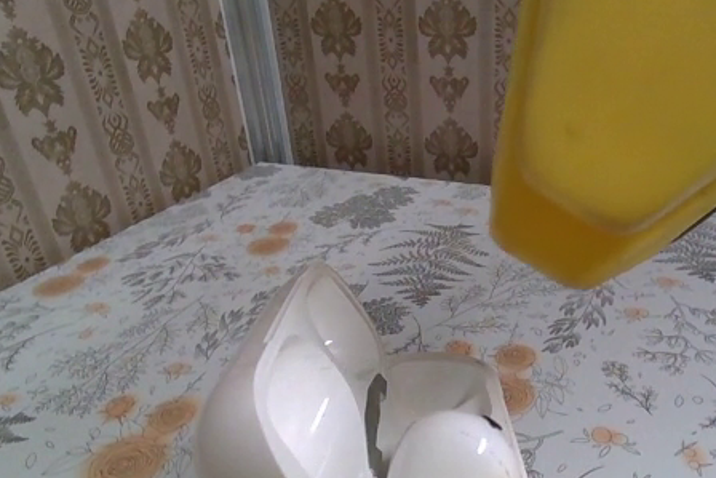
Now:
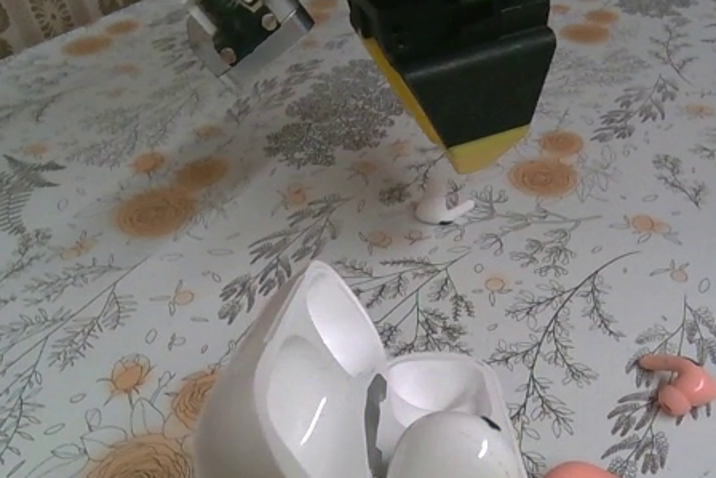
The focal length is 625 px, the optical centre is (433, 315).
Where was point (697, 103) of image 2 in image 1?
[633, 305]
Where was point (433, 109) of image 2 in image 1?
moved
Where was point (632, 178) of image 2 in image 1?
[585, 388]
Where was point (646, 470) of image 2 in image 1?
out of view
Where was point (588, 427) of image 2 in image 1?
out of view
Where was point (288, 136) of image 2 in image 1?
hidden
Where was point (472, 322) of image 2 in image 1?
out of view
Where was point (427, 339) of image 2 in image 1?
out of view
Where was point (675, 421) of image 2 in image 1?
out of view
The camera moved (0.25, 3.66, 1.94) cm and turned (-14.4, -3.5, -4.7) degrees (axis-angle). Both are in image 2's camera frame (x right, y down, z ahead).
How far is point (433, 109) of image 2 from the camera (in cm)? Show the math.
Same point in image 1: it moved, so can't triangulate
Depth: about 22.9 cm
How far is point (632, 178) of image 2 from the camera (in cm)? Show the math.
Same point in image 1: (585, 388)
Lens distortion: small
Without the rotation = (585, 388) rotated by (14.4, 3.5, 4.7) degrees = (626, 244)
Disparity in y = 244 - 178 = 66 px
Pixels from centre = 244 - 315 = -71 px
Depth = (focal length * move down - pixels from centre * move ahead) / disparity = (625 * 3.66 - (-71) * 1.94) / 66 = (2287.5 - (-137.74)) / 66 = 2425.24 / 66 = 36.7 cm
